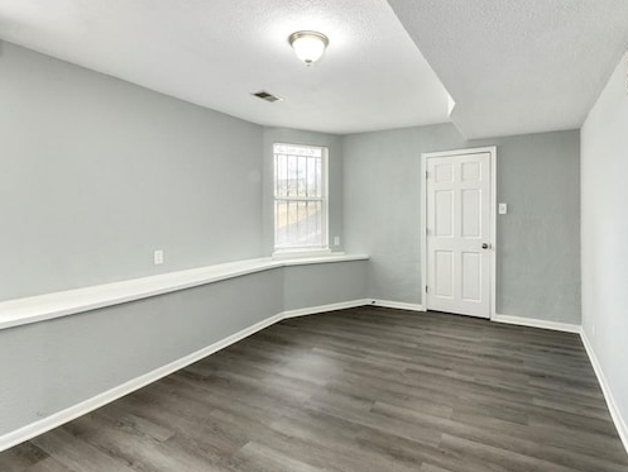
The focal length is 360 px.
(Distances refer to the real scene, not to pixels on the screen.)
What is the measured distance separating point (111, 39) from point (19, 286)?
1.75 metres

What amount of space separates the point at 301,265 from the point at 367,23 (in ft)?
9.96

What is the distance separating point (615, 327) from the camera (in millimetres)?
2223

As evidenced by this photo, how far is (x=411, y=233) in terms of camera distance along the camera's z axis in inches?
190

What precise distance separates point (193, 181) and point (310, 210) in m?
1.79

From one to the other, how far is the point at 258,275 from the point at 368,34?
2721 mm

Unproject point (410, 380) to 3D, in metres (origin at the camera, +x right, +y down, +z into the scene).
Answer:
(0.76, 1.14, 2.84)

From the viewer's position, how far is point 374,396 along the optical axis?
260cm

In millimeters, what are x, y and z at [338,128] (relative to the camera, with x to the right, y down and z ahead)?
(328, -1449, 4787)

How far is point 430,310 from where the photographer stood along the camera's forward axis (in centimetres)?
475

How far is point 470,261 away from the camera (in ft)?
14.7

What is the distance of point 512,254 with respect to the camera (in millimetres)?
4230

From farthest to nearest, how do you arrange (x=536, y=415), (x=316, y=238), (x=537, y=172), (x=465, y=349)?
(x=316, y=238)
(x=537, y=172)
(x=465, y=349)
(x=536, y=415)

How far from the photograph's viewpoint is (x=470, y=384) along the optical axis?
2.76 m

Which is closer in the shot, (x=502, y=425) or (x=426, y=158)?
(x=502, y=425)

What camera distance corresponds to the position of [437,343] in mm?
3613

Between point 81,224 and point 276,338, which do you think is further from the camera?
point 276,338

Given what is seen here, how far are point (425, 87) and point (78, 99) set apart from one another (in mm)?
2839

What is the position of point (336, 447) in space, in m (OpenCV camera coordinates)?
(0.13, 1.19, 2.04)

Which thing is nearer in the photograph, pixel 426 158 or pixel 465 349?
pixel 465 349

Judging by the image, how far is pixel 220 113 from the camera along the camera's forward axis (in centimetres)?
403

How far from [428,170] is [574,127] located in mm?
1595

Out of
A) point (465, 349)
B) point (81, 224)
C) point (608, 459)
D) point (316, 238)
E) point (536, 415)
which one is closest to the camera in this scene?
point (608, 459)
